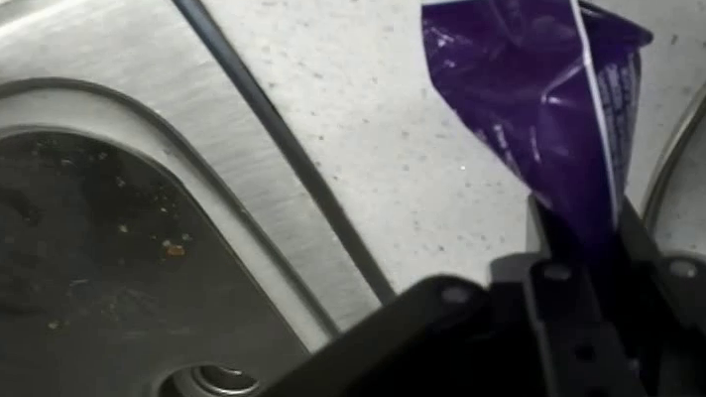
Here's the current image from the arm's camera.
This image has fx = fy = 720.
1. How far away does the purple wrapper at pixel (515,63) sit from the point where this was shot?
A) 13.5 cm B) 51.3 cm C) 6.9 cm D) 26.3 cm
A
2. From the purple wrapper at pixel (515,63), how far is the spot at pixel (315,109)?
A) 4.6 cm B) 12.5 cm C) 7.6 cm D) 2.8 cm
B
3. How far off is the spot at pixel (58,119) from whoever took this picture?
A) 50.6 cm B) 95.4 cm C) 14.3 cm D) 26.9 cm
D
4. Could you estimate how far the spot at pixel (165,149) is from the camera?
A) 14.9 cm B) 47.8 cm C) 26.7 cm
C
